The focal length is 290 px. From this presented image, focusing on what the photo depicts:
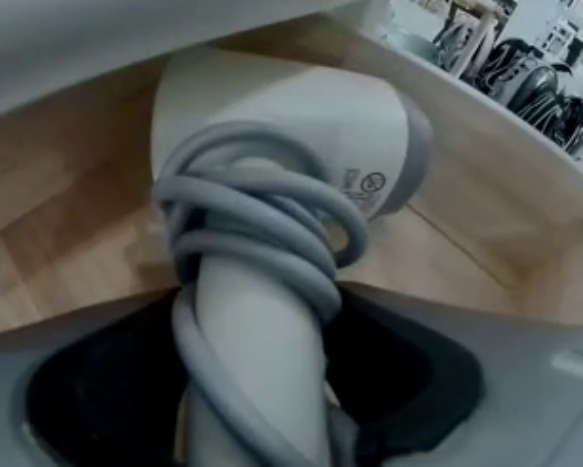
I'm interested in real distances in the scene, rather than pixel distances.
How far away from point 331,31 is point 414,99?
6.8 centimetres

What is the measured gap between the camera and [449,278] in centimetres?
16.9

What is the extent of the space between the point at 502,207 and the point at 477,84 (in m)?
2.00

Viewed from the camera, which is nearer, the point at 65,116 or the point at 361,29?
the point at 65,116

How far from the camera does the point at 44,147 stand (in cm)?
10.2

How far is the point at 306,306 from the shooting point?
8.6 centimetres

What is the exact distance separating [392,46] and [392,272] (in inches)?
5.15

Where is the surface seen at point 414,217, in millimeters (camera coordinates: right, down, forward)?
(79, -8, 183)

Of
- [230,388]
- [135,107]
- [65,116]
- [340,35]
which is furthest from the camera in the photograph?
[340,35]

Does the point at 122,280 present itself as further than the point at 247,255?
Yes

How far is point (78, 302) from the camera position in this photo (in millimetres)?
107

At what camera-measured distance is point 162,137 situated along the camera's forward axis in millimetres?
88

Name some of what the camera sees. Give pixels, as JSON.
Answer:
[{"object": "white hair dryer", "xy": [283, 143]}, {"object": "open drawer", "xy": [523, 221]}]

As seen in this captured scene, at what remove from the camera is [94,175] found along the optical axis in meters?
0.13

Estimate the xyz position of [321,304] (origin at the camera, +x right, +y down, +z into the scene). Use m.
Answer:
(0.009, 0.021, 0.087)

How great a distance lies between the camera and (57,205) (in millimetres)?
119

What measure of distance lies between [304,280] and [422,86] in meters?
0.14

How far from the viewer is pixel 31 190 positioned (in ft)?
0.36
